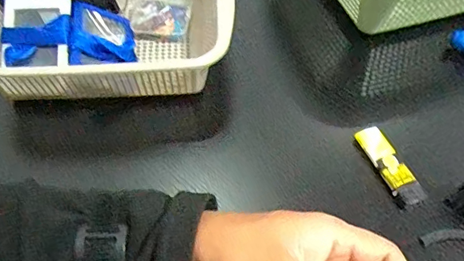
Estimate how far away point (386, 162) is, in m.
0.375
